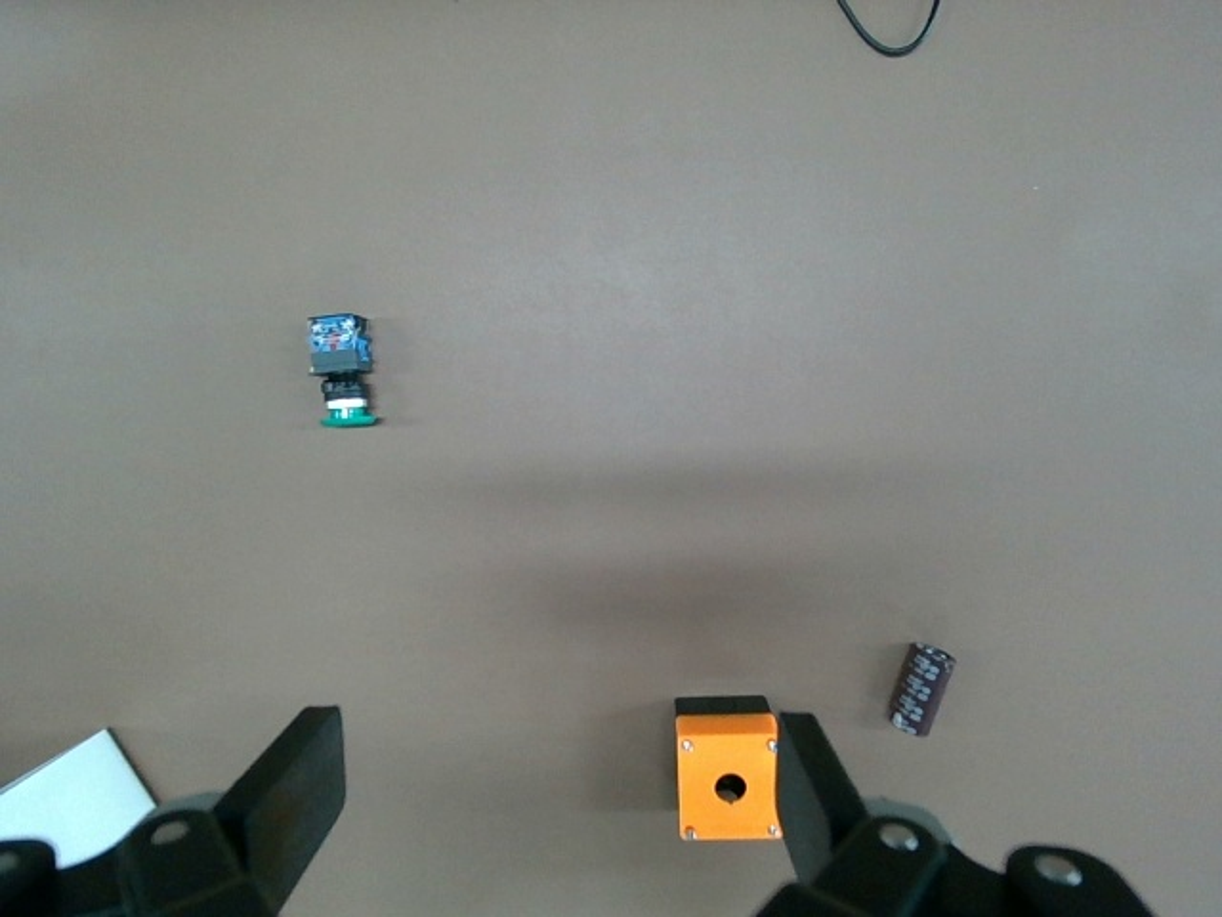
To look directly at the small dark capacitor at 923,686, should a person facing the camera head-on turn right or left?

left

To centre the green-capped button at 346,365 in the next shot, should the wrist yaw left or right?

left

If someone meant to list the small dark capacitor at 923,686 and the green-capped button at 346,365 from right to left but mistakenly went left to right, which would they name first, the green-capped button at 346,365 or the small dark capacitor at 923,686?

the green-capped button

